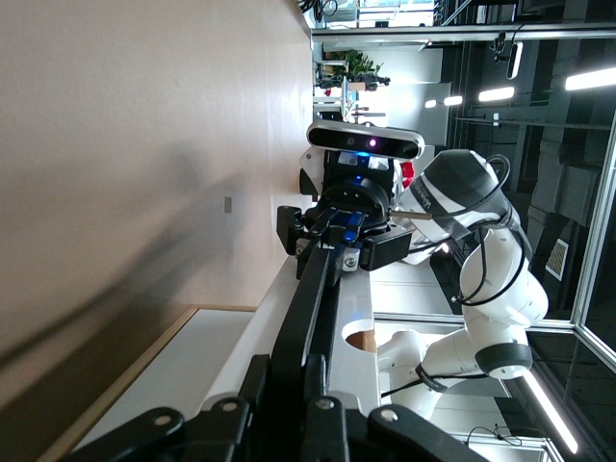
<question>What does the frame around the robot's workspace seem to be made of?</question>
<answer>It seems to be made of silvery metal, probably aluminium.</answer>
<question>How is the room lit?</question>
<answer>By bright white ceiling lights</answer>
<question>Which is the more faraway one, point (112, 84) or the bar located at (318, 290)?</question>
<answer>Point (112, 84)</answer>
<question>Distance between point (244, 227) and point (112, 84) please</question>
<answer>38.2 centimeters</answer>
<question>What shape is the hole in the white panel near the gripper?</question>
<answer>Round or oval</answer>
